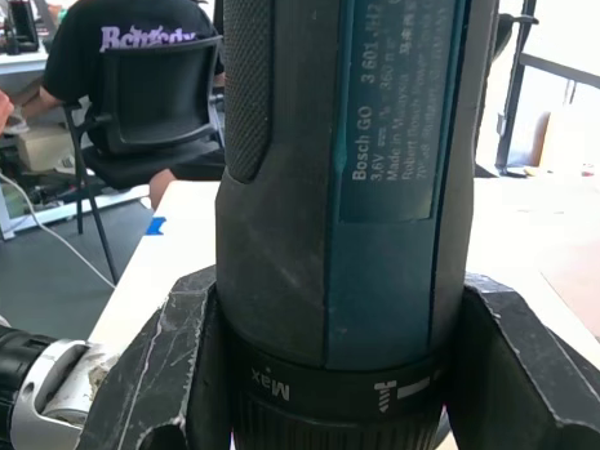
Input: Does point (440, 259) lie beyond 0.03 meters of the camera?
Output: yes
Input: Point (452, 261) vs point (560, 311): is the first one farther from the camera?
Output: no
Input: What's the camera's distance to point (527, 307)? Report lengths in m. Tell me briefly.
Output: Approximately 0.072 meters.
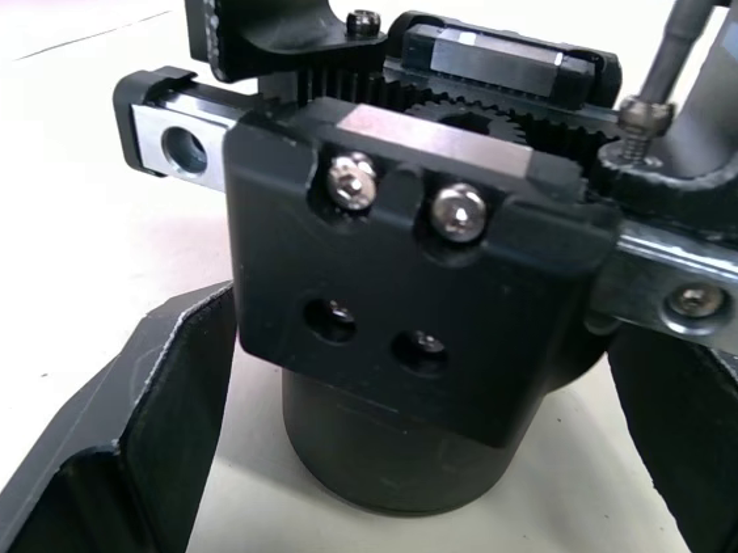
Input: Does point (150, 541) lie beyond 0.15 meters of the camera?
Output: no
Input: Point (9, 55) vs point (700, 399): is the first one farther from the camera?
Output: yes
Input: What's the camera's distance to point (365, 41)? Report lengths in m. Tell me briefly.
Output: Approximately 0.072 meters.
